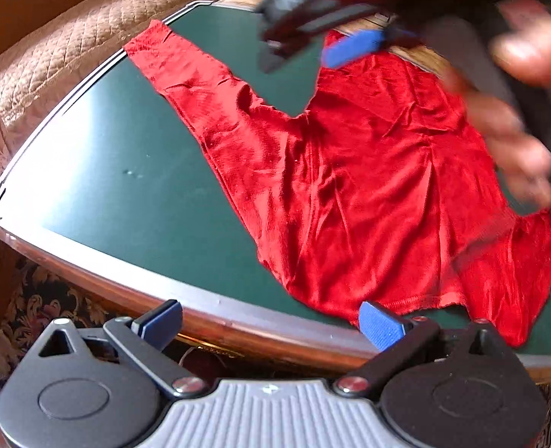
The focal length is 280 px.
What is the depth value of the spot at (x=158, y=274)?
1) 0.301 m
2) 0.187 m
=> 2)
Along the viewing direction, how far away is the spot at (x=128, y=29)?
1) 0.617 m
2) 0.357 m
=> 1)
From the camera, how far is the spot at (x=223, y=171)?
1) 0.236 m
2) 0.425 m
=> 1)
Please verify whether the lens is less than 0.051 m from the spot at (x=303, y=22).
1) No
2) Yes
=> 1)
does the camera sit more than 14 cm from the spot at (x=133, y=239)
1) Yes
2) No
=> 1)
